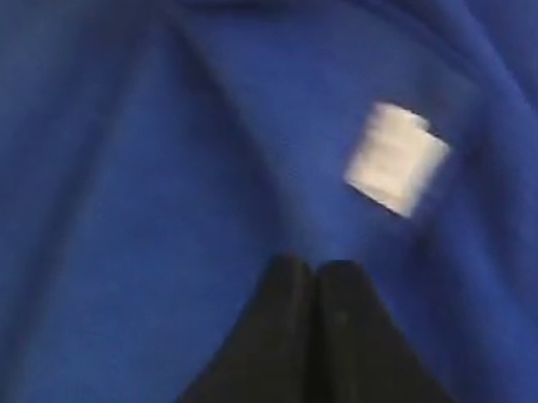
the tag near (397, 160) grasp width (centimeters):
2
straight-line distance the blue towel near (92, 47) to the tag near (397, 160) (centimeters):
10
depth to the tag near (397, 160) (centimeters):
24
